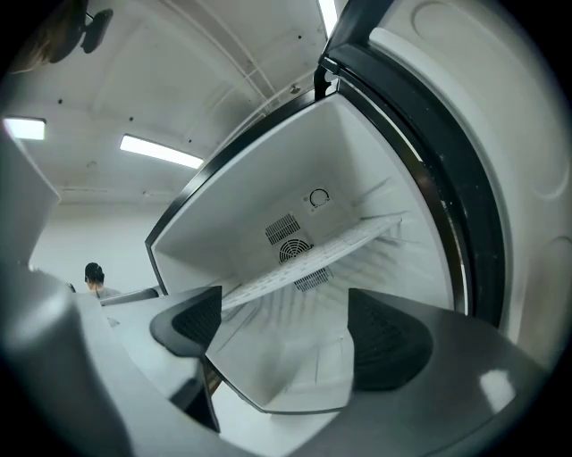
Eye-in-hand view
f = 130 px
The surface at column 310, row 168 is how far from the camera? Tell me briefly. 9.8in, roughly.
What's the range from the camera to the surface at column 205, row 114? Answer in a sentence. It's roughly 63.3in from the lens.
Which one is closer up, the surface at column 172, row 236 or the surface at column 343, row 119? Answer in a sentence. The surface at column 343, row 119 is the nearer one.
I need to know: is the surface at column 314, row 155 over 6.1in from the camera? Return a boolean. true
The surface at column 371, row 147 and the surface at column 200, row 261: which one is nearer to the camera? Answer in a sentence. Pretty sure it's the surface at column 371, row 147.
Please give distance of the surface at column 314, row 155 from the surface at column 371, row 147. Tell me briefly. Just about 4.1in.
